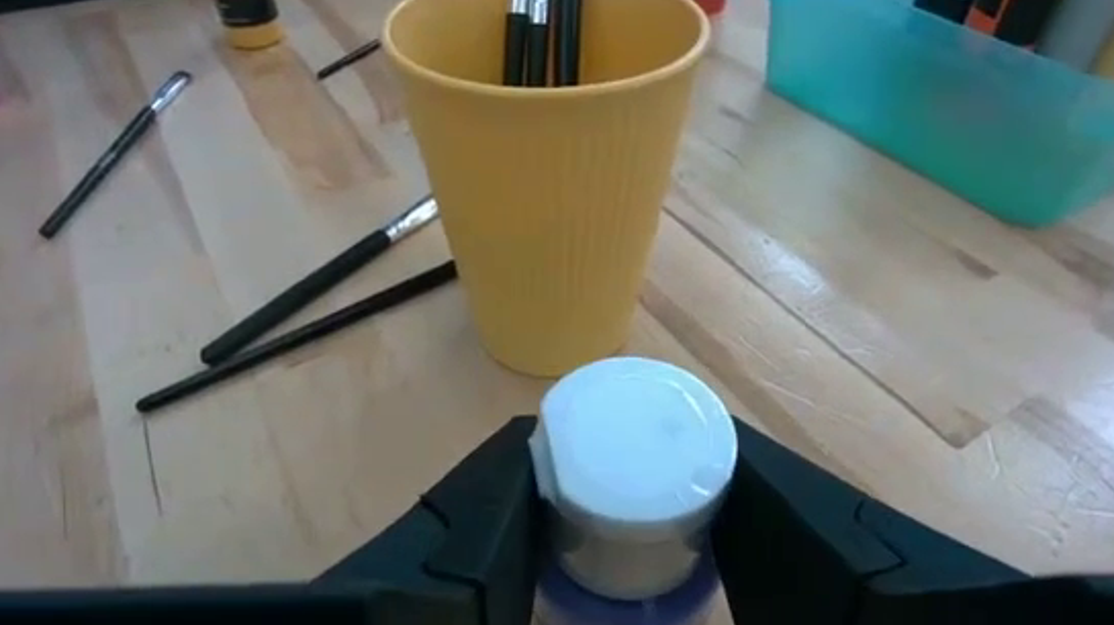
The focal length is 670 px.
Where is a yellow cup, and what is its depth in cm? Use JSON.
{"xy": [546, 158], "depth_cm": 15.9}
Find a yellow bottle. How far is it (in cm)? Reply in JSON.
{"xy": [238, 13], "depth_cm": 39.1}
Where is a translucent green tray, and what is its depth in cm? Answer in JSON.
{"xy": [1033, 135], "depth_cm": 25.7}
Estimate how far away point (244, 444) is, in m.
0.208
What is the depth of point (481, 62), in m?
0.203
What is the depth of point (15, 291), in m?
0.256
